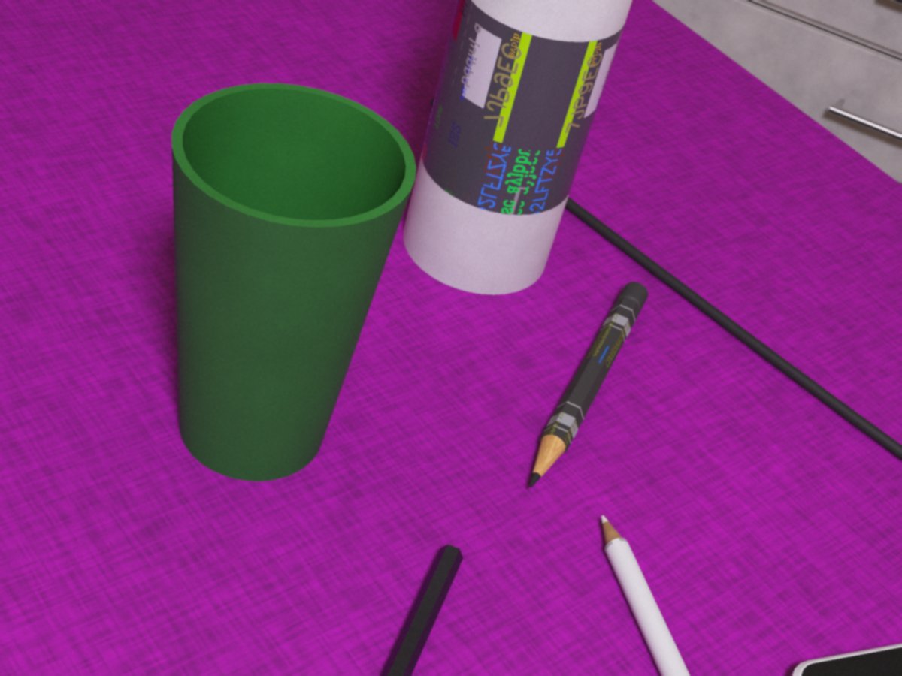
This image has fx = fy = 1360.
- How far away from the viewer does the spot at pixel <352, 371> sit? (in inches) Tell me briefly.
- The camera is 19.2 inches from the spot at pixel <352, 371>.
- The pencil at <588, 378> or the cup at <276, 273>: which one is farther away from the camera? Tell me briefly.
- The pencil.
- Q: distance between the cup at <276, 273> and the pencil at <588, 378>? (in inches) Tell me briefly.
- I'd say 6.4 inches.
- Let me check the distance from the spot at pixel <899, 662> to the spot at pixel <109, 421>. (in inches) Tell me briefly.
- That's roughly 10.5 inches.
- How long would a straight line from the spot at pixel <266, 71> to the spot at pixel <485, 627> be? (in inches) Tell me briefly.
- Around 12.3 inches, point to point.
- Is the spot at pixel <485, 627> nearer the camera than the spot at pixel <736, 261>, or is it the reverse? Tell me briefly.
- The closer one is the spot at pixel <485, 627>.
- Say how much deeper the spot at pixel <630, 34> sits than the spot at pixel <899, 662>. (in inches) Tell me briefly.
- 11.7 inches, approximately.
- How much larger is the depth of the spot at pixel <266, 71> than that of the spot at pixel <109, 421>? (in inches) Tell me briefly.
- by 7.0 inches
